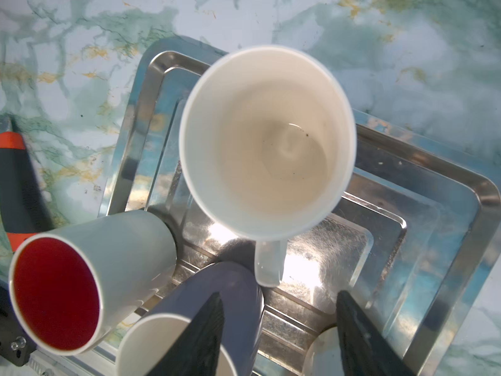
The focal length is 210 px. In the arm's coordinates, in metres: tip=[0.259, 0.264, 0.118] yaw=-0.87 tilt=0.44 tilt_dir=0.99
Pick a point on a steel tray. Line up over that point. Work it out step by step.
Steel tray: pixel (465, 208)
Spot straight below the gripper: (289, 235)
Offset right in the picture ≈ 0.148 m
Offset up in the picture ≈ 0.028 m
Picture right, in the arm's axes = (cos(yaw), sin(yaw)) = (cos(-0.87), sin(-0.87)) = (0.645, -0.764)
Picture up, in the arm's axes = (-sin(yaw), cos(yaw)) = (0.764, 0.645)
Move = offset right × picture right + offset up × picture up = 0.148 × (0.645, -0.764) + 0.028 × (0.764, 0.645) = (0.117, -0.095) m
Goal = tip + move = (0.259, 0.264) + (0.117, -0.095) = (0.376, 0.169) m
Length of the move = √(0.117² + (-0.095)²) = 0.151 m
Lined up already (within 0.02 m)? 0.151 ≥ 0.02, so no
